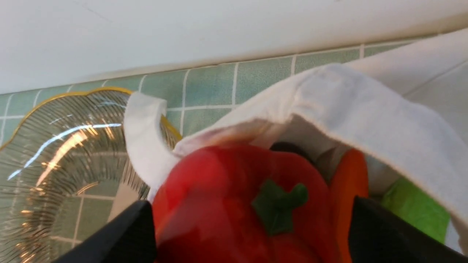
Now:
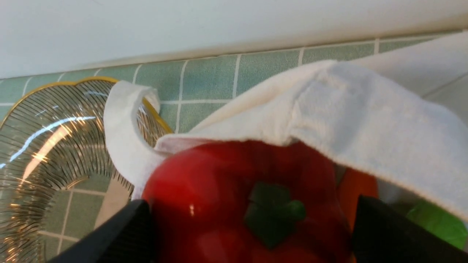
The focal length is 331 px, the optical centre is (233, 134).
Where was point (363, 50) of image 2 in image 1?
[350, 56]
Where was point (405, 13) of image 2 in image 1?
[385, 20]
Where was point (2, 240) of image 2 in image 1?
[14, 246]
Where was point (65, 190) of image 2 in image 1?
[75, 196]
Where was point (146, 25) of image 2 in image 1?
[150, 38]
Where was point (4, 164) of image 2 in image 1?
[17, 172]
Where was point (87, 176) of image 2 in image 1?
[97, 182]
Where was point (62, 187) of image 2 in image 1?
[72, 193]
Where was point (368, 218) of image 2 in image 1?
on the gripper
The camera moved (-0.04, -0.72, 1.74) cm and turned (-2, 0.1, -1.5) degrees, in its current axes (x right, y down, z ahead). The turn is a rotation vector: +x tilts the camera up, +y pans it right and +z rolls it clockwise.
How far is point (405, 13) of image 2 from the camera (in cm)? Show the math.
Same point in image 1: (385, 20)
Lens distortion: small
With the camera's turn undone = (385, 20) rotated by (2, -0.1, 1.5) degrees = (389, 11)
Shift in x = 389 - 405 = -16 px
Pixels from centre = 389 - 233 = 156 px
Depth = (focal length * move right - pixels from centre * move ahead) / shift = (331 * (-0.04) - 156 * 1.74) / (-16) = (-13.24 - 271.44) / (-16) = -284.68 / (-16) = 17.8 cm
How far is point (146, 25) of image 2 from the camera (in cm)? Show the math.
Same point in image 1: (150, 38)
Lens distortion: small
With the camera's turn undone = (150, 38) rotated by (2, -0.1, 1.5) degrees = (151, 23)
Shift in x = 151 - 146 = 5 px, too small to triangulate
Depth by eye ~ 23.1 cm
